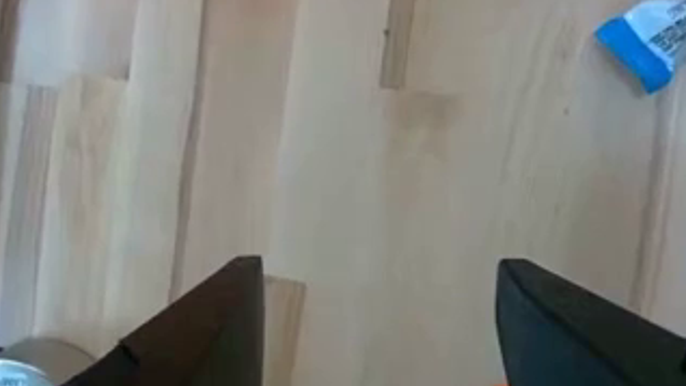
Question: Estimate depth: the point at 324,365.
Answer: About 0.334m.

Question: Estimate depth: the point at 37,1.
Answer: About 0.368m.

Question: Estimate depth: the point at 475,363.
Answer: About 0.314m.

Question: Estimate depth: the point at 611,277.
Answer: About 0.295m.

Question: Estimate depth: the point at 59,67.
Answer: About 0.367m.

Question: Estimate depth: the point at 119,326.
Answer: About 0.365m.

